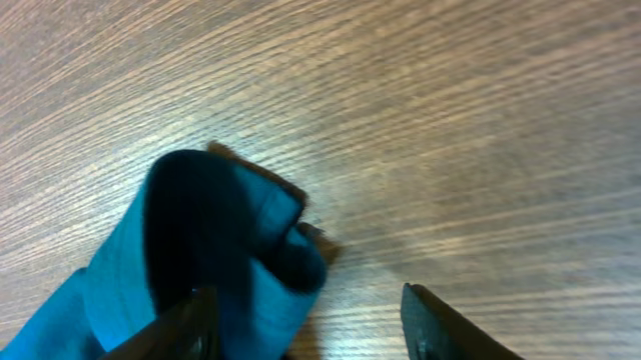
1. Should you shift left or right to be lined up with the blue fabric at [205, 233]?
left
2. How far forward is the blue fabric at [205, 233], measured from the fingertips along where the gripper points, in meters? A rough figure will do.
about 0.04 m
